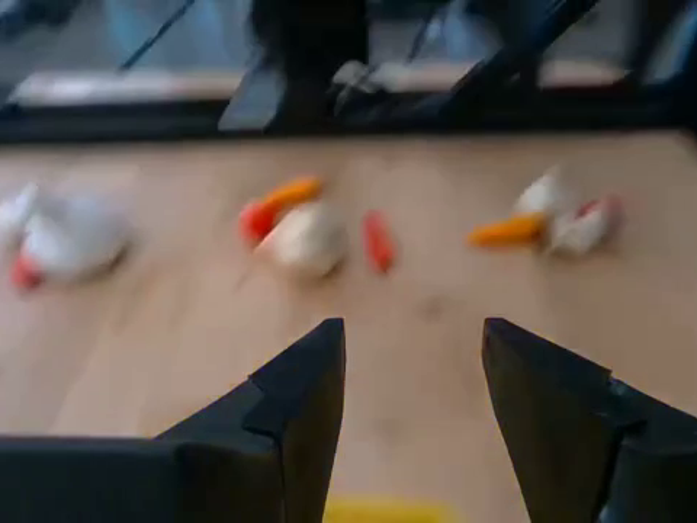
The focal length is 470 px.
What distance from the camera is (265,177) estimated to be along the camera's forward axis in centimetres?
42.2

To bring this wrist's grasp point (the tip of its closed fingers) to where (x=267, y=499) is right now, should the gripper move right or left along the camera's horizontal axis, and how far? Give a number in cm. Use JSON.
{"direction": "left", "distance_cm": 2.5}

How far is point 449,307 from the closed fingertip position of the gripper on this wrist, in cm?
19.5

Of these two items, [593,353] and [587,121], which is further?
[587,121]

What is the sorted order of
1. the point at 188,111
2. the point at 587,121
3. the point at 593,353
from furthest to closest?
1. the point at 188,111
2. the point at 587,121
3. the point at 593,353

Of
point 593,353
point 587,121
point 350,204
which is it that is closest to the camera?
point 593,353

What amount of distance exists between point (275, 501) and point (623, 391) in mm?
52

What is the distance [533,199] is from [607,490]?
31.3 centimetres

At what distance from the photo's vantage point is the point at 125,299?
32.4 cm

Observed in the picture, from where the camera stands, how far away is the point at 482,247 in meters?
0.334

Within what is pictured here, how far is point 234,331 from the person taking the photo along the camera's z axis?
0.296 metres

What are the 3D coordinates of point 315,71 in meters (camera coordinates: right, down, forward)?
(-0.029, -0.172, 0.429)

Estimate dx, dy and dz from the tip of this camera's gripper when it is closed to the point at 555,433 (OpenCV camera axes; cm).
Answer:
(1.7, 0.7, -3.7)

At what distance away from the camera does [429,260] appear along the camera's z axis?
1.082ft

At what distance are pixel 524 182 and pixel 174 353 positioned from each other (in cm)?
29.8

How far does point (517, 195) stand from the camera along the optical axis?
0.376 m

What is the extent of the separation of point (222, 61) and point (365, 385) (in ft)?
10.244

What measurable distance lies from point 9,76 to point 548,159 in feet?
11.960

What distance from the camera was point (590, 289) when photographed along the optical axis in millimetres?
297

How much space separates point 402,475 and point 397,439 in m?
0.019

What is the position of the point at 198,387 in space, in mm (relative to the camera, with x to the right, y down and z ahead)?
(-85, 71, 270)

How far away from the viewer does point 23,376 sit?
0.284 m

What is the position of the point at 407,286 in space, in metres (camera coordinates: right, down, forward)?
(0.040, 0.017, 0.312)

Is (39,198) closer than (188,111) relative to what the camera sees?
Yes

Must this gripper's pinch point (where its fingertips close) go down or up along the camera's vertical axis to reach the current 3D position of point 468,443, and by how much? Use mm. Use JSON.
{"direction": "down", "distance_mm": 71}

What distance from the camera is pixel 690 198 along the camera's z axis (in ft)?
1.176

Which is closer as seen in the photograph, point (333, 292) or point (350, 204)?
point (333, 292)
